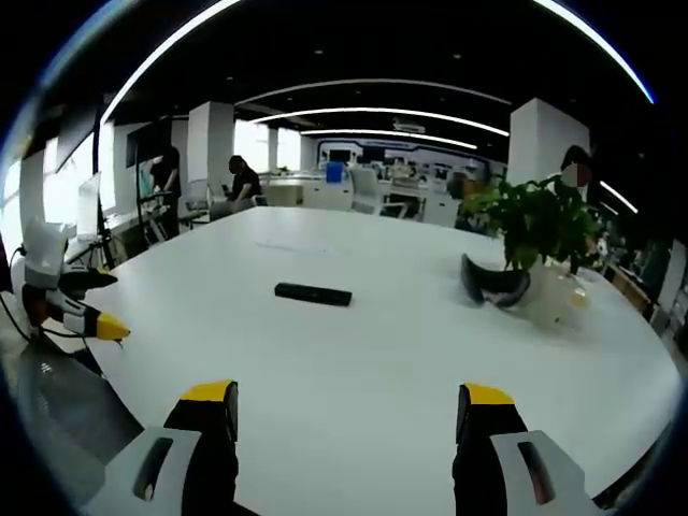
The distance from the camera to the point at (239, 115) exceeds that to the point at (273, 392) by 3.35 m.
The nearer to the camera, of the point at (284, 251) and the point at (199, 119), is the point at (284, 251).
The z-distance from the camera to the point at (461, 176) is 2.69 m.
The distance from the camera to the point at (241, 443) is 0.17 m.
